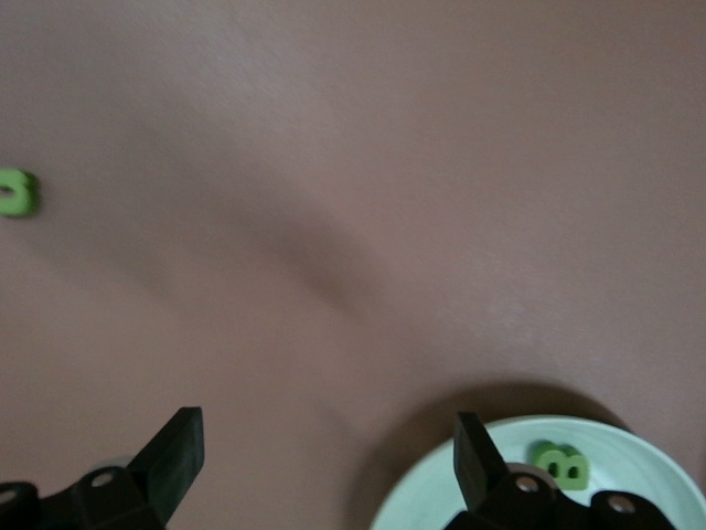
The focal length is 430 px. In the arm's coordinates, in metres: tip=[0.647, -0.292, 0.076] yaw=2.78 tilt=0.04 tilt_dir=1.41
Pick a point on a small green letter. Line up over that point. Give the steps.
Small green letter: at (17, 194)
Where the gripper would land: (337, 360)
Offset right in the picture ≈ -0.169 m
Offset up in the picture ≈ 0.095 m
Picture right, in the arm's axes = (cos(yaw), sin(yaw)) = (cos(2.78), sin(2.78)) = (-0.935, 0.354)
Picture up, in the arm's axes = (-sin(yaw), cos(yaw)) = (-0.354, -0.935)
Move = offset right × picture right + offset up × picture up = -0.169 × (-0.935, 0.354) + 0.095 × (-0.354, -0.935) = (0.124, -0.149) m
Goal = tip + move = (0.647, -0.292) + (0.124, -0.149) = (0.771, -0.441) m
Distance to move = √(0.124² + (-0.149)²) = 0.194 m
Already lined up (within 0.02 m)? 0.194 ≥ 0.02, so no
